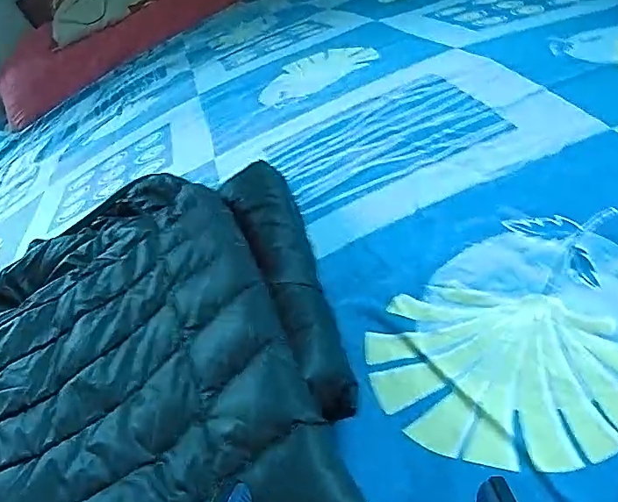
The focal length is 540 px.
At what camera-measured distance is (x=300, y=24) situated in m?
0.817

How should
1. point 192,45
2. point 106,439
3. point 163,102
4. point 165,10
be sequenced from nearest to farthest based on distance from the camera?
point 106,439, point 163,102, point 192,45, point 165,10

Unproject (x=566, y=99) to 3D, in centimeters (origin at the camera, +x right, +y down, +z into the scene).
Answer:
(17.2, -11.2, 33.5)

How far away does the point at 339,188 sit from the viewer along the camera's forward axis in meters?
0.355

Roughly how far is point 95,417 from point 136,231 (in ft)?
0.417

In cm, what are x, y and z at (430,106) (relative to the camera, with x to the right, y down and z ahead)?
(9.0, -11.3, 39.9)

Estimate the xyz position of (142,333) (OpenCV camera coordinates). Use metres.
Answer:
(-0.077, 0.036, 0.239)

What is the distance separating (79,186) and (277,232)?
0.443 meters

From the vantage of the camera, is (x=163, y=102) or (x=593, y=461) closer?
(x=593, y=461)

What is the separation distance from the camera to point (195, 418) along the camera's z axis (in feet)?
0.626

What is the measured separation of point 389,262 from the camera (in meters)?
0.276

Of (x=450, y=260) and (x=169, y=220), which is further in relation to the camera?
(x=169, y=220)

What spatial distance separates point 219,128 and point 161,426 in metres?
0.408

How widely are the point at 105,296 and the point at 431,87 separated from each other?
301 millimetres

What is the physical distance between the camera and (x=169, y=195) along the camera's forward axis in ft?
1.080

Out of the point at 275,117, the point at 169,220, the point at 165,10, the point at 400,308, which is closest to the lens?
the point at 400,308

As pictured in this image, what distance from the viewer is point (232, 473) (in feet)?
0.553

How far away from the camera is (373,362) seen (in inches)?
9.01

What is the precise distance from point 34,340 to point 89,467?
0.107 m

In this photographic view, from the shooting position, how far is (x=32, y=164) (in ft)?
2.885

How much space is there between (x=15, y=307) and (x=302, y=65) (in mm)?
432

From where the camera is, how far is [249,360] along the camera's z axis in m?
0.197
